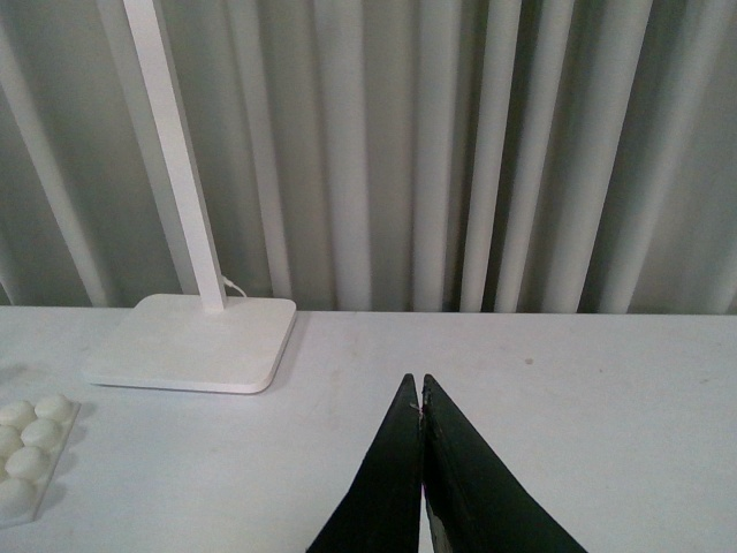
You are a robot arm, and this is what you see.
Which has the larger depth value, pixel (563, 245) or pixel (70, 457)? Pixel (563, 245)
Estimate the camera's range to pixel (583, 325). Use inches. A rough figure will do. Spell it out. Twenty-two inches
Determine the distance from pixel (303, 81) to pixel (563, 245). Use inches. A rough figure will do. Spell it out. Fourteen inches
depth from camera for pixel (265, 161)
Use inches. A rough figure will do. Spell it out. Twenty-one inches
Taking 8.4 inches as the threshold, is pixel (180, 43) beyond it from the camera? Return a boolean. True
